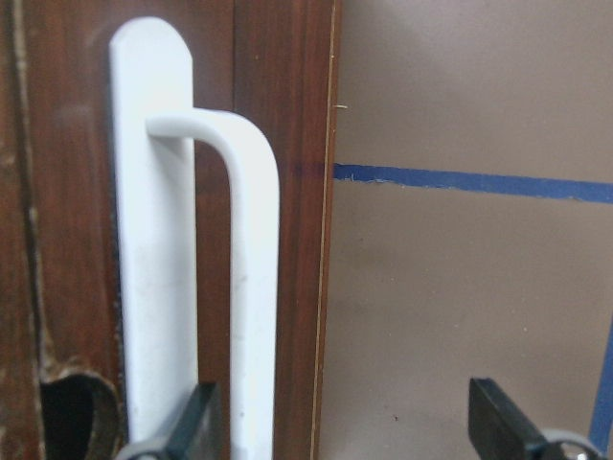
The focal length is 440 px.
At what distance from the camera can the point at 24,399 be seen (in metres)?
0.092

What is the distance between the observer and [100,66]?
10.1 cm

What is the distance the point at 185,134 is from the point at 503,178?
0.182 metres

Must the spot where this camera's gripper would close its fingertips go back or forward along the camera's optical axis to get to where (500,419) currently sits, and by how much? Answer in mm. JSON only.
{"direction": "back", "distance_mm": 36}

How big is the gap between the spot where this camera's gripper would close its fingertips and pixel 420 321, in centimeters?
11.7

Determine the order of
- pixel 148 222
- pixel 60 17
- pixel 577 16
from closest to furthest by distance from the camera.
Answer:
pixel 60 17
pixel 148 222
pixel 577 16

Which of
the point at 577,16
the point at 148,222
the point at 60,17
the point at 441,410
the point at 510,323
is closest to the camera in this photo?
the point at 60,17

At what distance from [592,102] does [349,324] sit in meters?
0.179

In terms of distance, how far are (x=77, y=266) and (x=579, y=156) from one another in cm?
22.5

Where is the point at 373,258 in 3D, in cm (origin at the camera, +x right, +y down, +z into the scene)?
(3.7, 1.9, 26.8)

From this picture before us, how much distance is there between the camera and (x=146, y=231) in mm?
115

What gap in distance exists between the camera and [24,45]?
8.4 cm

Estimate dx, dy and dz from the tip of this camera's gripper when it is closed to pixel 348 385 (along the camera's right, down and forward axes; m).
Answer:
(0.013, 0.043, 0.128)

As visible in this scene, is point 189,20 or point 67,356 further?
point 189,20

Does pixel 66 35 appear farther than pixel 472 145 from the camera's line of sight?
No

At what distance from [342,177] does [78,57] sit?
0.605ft

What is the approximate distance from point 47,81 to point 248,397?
86 millimetres

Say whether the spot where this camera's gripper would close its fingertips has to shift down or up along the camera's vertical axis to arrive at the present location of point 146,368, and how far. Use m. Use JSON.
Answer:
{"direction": "up", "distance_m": 0.022}

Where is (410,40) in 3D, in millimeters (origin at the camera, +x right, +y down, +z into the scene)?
(53, -101, 239)

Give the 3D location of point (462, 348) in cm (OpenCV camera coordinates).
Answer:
(8.7, 7.0, 25.7)

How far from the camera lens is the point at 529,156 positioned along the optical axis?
0.228 m

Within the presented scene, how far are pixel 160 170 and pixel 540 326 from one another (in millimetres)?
216

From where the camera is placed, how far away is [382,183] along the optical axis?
0.847ft

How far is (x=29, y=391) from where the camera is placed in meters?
0.093

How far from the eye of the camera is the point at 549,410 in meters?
0.244

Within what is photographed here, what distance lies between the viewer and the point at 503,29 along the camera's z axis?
0.222m
